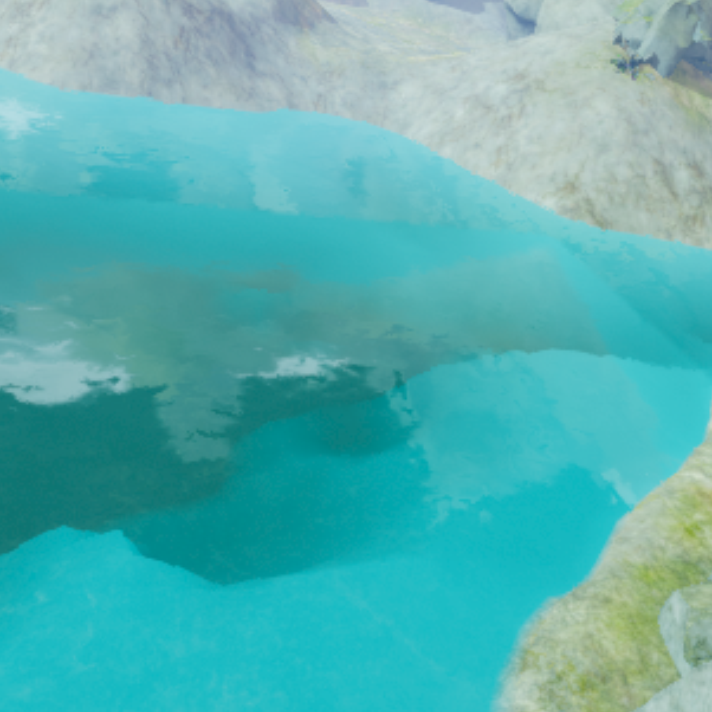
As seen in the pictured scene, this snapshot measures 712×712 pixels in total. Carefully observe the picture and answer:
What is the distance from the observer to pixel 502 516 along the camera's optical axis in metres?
18.4

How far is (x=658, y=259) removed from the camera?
35.9 metres

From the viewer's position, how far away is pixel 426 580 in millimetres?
15714

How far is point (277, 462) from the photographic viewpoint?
22.2 meters

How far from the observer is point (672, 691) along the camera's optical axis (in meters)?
11.6

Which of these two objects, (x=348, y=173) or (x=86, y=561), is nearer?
(x=86, y=561)

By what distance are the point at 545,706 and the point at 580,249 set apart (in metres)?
25.7

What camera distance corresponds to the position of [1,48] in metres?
36.5

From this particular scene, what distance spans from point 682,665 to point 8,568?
43.1ft

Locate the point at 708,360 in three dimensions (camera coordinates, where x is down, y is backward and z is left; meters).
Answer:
(0.16, -30.40, -14.76)

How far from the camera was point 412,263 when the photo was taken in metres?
33.2

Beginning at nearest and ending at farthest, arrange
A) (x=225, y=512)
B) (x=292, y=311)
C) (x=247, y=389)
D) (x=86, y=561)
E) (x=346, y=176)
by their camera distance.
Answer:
(x=86, y=561) → (x=225, y=512) → (x=247, y=389) → (x=292, y=311) → (x=346, y=176)

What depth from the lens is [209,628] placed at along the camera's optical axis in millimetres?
13938

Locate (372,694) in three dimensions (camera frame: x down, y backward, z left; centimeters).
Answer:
(574, -1336, -35)

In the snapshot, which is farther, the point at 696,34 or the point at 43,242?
the point at 696,34

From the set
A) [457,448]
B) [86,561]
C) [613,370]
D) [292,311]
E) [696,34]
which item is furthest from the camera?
[696,34]

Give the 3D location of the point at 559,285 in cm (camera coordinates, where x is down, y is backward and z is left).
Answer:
(-334, -3416, -951)

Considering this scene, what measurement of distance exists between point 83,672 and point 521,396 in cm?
1524

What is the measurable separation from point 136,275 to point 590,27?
30.1 metres

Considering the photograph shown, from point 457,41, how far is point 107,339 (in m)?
41.6

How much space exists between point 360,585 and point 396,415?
10668mm

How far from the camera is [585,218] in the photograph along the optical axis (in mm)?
35874

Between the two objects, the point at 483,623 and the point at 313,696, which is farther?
the point at 483,623
